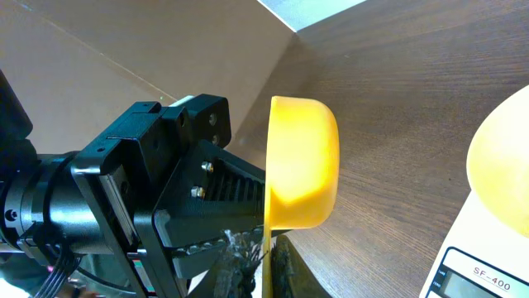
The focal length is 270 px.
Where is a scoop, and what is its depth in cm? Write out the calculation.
Pixel: (302, 146)
Opposite edges: (265, 196), (335, 199)
Span in pixels = √((335 - 265)² + (199 - 196)²) = 70 px
True span ≈ 2.6 cm
Distance from the camera = focal length × true span / span in pixels = 270 × 2.6 / 70 = 10.0 cm
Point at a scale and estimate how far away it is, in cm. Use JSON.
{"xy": [480, 268], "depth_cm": 20.2}
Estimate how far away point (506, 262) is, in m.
0.192
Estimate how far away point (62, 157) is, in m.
0.144
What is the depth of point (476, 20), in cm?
34.5
